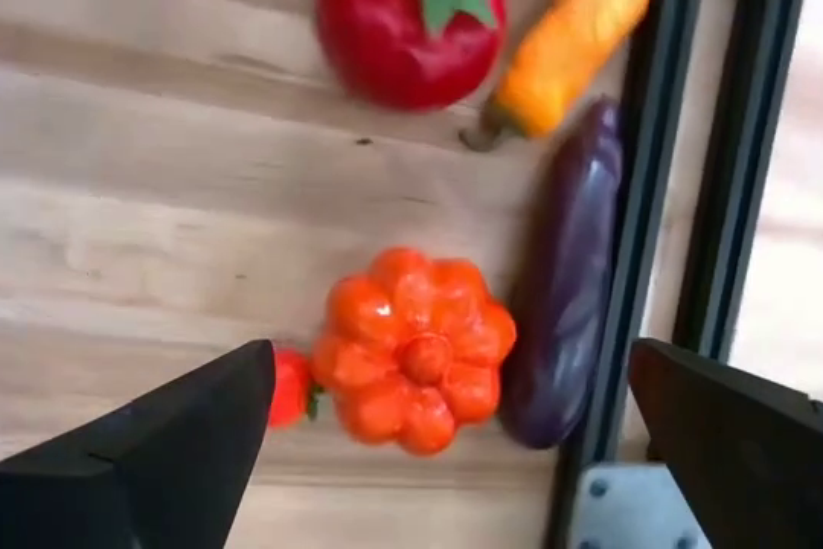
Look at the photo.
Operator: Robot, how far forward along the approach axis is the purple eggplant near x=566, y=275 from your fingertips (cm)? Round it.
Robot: approx. 11 cm
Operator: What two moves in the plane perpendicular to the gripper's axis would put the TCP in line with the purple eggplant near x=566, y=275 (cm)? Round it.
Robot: right by 6 cm, then down by 2 cm
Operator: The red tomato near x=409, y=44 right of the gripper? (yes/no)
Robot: no
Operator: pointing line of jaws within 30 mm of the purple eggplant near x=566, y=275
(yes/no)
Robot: no
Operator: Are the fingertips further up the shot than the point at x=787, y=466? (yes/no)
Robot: yes
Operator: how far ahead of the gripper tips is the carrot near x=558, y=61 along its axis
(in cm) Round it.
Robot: approx. 13 cm
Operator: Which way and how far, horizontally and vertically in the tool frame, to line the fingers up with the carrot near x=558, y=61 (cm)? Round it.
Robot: right by 5 cm, then up by 7 cm
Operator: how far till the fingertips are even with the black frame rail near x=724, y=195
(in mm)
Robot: approx. 148 mm
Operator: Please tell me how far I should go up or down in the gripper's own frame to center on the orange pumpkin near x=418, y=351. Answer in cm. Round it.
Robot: down by 3 cm
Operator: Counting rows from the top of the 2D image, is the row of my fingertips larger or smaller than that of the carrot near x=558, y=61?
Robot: larger
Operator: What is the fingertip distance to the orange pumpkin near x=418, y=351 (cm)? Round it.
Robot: approx. 7 cm
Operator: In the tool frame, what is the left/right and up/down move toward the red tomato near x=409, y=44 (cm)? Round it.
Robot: left by 1 cm, then up by 7 cm
